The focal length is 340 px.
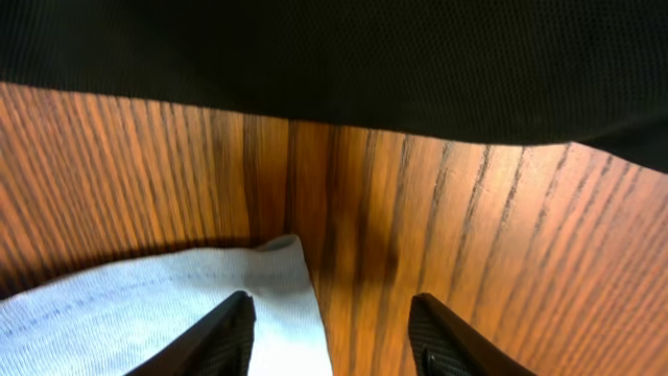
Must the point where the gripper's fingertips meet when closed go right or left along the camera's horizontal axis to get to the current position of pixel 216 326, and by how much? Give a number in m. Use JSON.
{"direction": "left", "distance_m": 0.024}

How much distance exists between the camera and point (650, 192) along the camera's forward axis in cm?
9.1

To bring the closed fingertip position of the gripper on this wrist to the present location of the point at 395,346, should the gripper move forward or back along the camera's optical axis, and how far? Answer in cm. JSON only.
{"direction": "forward", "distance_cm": 2.7}

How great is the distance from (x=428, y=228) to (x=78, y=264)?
0.107 metres

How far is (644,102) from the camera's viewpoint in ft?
0.216

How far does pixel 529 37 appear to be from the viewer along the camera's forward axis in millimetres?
62

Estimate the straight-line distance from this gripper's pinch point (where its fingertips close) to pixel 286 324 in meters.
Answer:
0.027

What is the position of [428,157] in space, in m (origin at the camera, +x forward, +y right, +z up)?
(0.086, 0.025, 0.008)

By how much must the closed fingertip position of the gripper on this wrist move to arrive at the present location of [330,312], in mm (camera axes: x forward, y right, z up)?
(19, 0, -7)

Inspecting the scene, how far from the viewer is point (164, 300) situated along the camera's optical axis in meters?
0.103

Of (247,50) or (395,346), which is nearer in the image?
(247,50)

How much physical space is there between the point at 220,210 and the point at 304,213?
0.023 metres

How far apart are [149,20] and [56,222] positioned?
69mm

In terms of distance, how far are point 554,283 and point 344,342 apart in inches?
2.83

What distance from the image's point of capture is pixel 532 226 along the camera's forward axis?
0.316 ft

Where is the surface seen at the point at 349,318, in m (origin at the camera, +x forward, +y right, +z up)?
(0.114, 0.006, -0.044)

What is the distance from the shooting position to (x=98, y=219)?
0.314 feet

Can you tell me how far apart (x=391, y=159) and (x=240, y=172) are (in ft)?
0.129

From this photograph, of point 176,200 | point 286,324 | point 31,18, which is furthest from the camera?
point 286,324

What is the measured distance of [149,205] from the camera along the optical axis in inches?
3.68

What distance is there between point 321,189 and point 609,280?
96 millimetres

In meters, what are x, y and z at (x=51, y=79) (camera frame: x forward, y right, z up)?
(0.072, -0.060, 0.023)

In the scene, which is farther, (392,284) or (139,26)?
(392,284)

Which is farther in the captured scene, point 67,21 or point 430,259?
point 430,259

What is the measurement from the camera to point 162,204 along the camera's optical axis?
0.306ft

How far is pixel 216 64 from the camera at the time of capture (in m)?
0.070

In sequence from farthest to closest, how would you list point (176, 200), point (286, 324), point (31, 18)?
1. point (286, 324)
2. point (176, 200)
3. point (31, 18)
